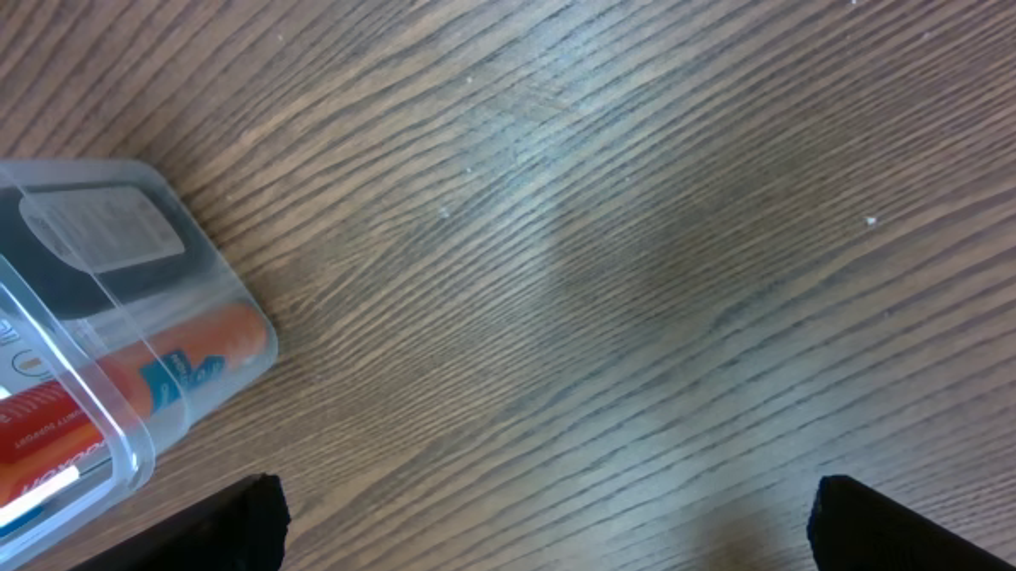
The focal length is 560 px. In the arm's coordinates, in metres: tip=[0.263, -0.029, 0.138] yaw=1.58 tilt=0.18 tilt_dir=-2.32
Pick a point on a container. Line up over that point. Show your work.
Container: at (138, 334)
Going straight down, the gripper lands at: (588, 282)
Error right in the image: about -0.154 m
Error up in the image: about -0.007 m
Image right, in the arm's axes = (cos(yaw), sin(yaw)) = (cos(1.58), sin(1.58)) = (-0.009, 1.000)
Image up, in the arm's axes = (-sin(yaw), cos(yaw)) = (-1.000, -0.009)
Move = error right * image right + error up * image up = -0.154 * (-0.009, 1.000) + (-0.007) * (-1.000, -0.009) = (0.008, -0.154) m
Target = tip + move = (0.263, -0.029) + (0.008, -0.154) = (0.271, -0.183) m
Length of the move = sqrt(0.008^2 + (-0.154)^2) = 0.154 m
Already lined up (within 0.02 m)? 0.154 >= 0.02, so no
